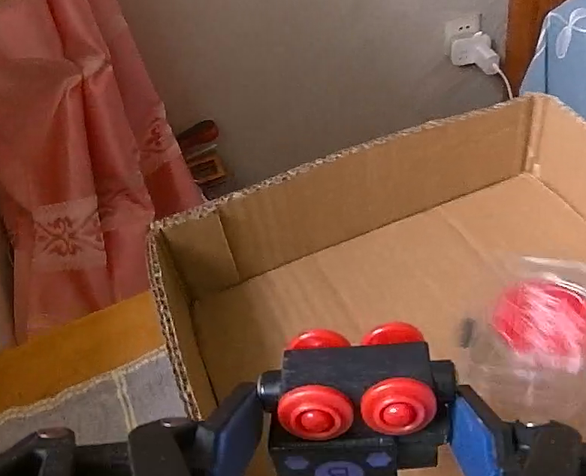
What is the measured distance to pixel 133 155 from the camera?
26.09 inches

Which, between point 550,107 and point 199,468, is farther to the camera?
point 550,107

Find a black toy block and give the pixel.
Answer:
[352,420]

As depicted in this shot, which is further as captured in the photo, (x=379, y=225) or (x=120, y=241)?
(x=120, y=241)

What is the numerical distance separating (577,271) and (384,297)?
114 millimetres

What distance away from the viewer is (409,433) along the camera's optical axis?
12.6 centimetres

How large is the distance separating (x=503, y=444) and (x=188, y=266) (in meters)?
0.227

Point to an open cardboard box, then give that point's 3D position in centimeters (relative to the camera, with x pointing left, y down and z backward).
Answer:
(544,150), at (-16.3, -5.9, -33.7)

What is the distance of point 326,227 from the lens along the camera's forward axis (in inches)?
12.85

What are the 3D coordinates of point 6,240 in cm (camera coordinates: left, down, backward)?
(39.0, -0.1, -69.0)

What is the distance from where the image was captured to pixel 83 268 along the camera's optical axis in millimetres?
632

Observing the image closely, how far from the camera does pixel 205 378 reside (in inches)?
10.19

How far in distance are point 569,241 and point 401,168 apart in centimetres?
11.2

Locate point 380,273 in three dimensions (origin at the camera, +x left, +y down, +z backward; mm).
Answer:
(-50, 20, -316)

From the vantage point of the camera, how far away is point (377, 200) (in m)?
0.326

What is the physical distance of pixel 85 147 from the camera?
0.615 meters

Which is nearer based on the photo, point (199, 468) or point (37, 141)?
point (199, 468)

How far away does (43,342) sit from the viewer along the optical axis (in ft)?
1.104
